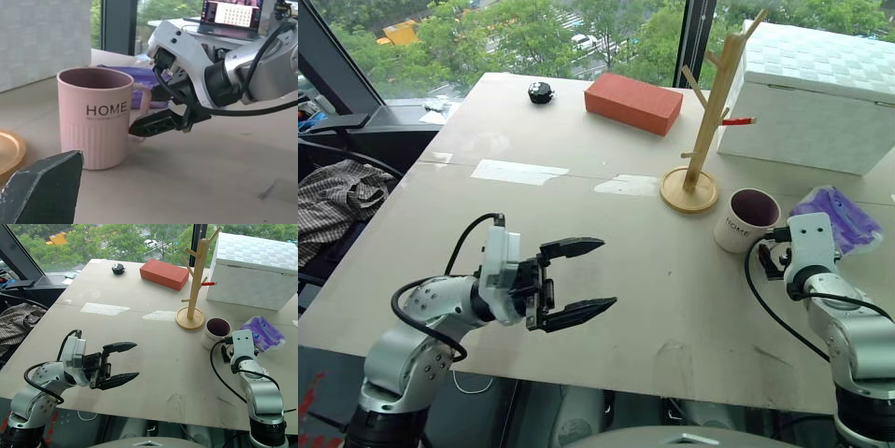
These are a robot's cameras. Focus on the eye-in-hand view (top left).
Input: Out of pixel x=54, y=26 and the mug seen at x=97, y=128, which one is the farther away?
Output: Probably pixel x=54, y=26.
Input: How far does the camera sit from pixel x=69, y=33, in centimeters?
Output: I'd estimate 61.7 cm.
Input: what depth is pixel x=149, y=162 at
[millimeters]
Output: 368 mm.
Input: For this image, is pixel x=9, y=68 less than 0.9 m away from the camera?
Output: Yes.
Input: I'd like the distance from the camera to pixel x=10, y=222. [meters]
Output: About 0.062 m.
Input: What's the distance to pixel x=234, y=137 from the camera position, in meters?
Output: The depth is 0.446 m.
